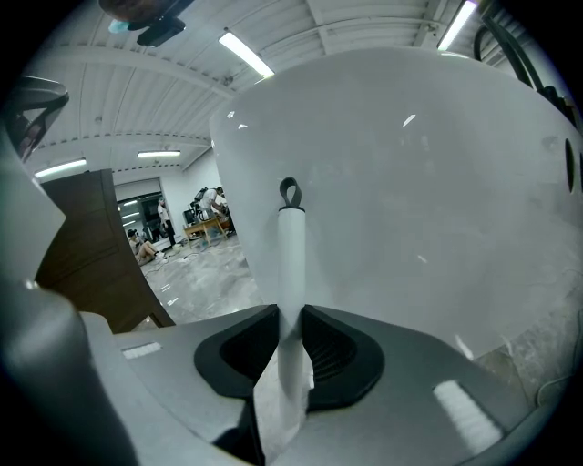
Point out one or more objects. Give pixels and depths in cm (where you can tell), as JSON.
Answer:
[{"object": "handle", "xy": [292, 245], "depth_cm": 9.8}, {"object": "tub wall", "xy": [419, 183]}]

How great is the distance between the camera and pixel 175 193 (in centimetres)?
353.0

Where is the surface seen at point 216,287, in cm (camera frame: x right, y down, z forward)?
(-49.6, 33.7, 79.3)

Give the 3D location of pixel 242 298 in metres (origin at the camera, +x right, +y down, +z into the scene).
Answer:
(-0.252, 0.317, 0.635)

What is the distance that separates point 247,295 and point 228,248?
1.166 meters

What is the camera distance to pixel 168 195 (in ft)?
10.913

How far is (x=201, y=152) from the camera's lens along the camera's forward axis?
334.7cm

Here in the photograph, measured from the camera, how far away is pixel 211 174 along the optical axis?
12.018ft

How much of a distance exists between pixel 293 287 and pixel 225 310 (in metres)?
0.650

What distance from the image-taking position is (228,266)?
108.9 cm

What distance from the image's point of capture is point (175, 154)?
99.50 inches

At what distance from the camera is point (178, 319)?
21.05 inches

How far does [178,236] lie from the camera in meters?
3.733
